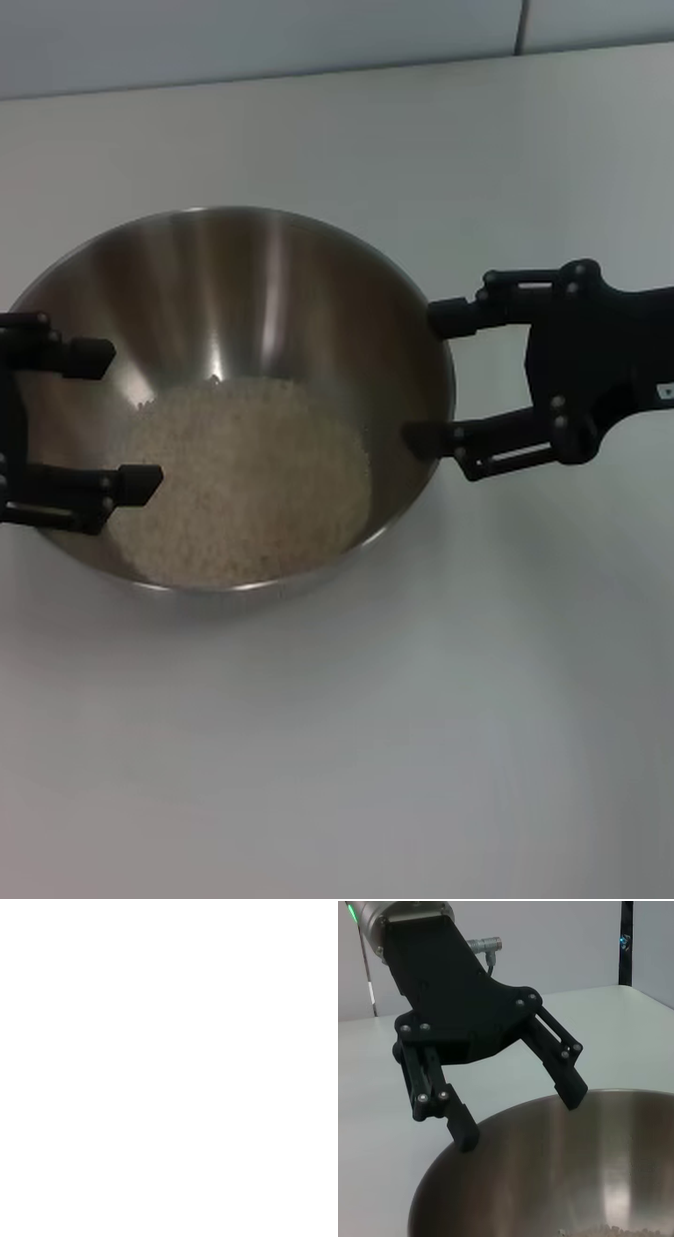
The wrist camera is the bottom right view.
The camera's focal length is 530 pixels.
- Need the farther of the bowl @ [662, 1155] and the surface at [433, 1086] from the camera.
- Probably the bowl @ [662, 1155].
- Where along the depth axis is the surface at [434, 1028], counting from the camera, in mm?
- I'd estimate 290 mm.
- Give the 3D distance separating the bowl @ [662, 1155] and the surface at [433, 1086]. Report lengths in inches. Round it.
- Straight line: 7 in.
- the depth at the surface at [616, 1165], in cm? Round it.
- 37 cm from the camera.
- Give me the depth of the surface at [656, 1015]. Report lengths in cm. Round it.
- I'd say 76 cm.
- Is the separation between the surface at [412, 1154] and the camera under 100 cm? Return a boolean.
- True
